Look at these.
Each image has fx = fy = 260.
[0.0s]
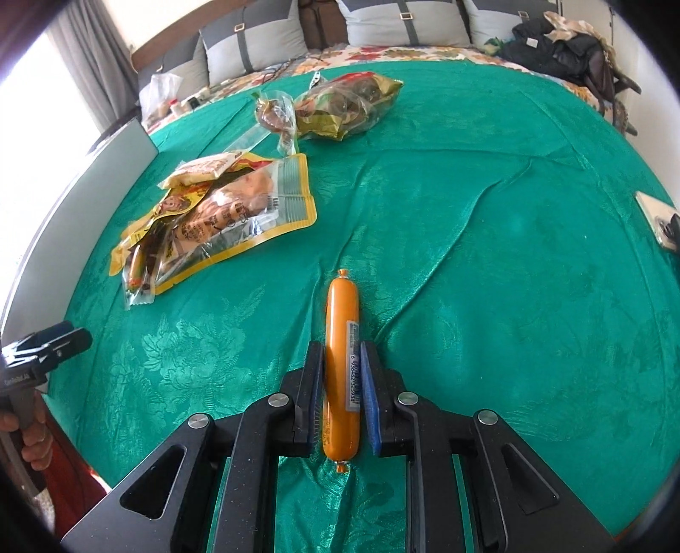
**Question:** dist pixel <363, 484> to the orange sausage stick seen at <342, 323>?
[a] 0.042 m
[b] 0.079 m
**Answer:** b

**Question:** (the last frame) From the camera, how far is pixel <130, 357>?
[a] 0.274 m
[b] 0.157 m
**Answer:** b

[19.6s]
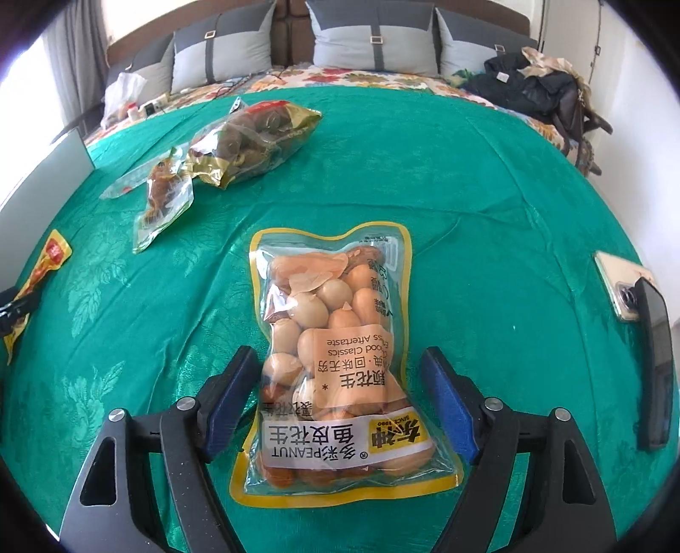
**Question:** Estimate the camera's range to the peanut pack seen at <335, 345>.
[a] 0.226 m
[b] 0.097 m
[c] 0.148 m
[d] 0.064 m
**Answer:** b

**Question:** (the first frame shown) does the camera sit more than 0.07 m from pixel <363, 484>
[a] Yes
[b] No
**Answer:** a

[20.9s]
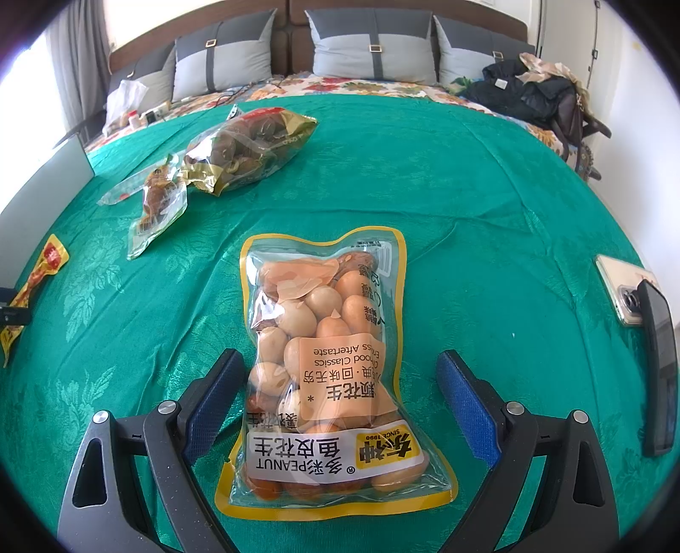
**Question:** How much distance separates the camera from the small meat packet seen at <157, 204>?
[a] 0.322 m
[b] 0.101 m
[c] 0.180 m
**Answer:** c

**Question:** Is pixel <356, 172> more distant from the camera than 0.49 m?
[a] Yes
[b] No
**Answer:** b

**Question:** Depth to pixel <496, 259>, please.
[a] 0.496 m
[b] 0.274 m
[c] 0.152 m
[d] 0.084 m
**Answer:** c

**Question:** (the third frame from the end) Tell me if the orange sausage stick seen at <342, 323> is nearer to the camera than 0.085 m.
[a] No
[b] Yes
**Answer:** a

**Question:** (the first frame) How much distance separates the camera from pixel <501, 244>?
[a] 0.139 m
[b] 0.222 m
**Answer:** a

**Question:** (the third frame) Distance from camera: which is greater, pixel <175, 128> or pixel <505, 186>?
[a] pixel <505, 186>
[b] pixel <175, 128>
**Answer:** b

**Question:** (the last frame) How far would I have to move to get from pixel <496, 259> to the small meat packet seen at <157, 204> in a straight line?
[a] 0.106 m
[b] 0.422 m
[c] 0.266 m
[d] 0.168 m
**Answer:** c

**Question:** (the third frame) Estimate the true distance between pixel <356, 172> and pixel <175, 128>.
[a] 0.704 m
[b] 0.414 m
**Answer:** b

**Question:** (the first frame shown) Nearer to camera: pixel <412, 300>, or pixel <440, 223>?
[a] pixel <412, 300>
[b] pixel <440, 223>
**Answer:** a

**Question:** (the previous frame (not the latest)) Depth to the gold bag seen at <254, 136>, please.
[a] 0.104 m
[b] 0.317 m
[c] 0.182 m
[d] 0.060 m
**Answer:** c

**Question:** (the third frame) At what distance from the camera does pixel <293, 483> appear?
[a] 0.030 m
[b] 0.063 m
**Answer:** b

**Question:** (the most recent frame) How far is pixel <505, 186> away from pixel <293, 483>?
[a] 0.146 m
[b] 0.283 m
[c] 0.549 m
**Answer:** b

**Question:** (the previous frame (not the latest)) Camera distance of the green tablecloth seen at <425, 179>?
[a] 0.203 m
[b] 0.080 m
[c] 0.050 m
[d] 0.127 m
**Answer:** a

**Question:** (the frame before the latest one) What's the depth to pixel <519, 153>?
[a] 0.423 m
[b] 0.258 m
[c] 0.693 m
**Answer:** b

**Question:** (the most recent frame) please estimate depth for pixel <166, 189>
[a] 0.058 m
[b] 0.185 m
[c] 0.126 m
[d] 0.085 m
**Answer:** b

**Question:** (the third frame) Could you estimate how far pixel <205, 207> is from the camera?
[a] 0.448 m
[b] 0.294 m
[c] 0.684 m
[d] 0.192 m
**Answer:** d

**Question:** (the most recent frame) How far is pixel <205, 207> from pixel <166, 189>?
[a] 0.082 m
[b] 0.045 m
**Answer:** b

